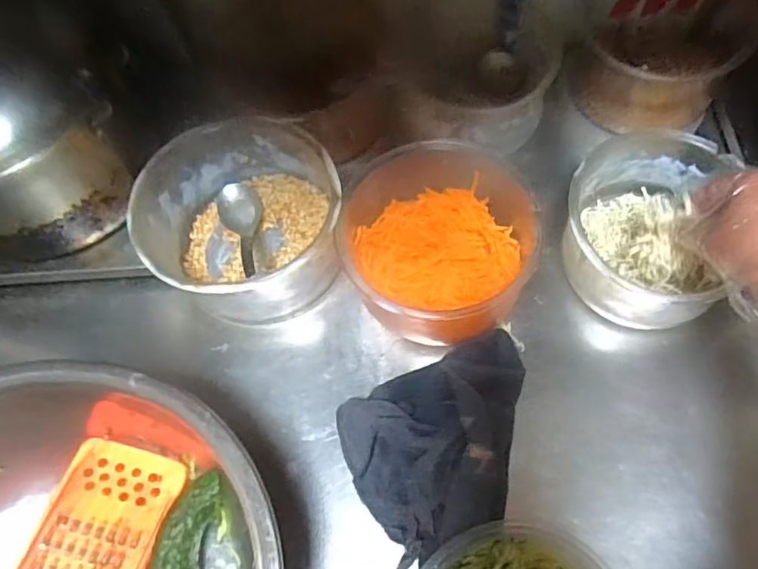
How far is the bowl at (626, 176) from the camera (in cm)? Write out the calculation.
Endpoints: (648, 130), (648, 330)
Physical size: about 19.1 cm
Size in pixels = 330 - 130 = 200 px
Focal length: about 560 px
Distance = focal length * physical size / size in pixels = 560 * 19.1 / 200 = 53.5 cm
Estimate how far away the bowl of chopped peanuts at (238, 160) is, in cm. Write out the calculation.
Endpoints: (126, 220), (338, 220)
Physical size: about 19.6 cm
Size in pixels = 338 - 126 = 212 px
Distance = focal length * physical size / size in pixels = 560 * 19.6 / 212 = 51.8 cm
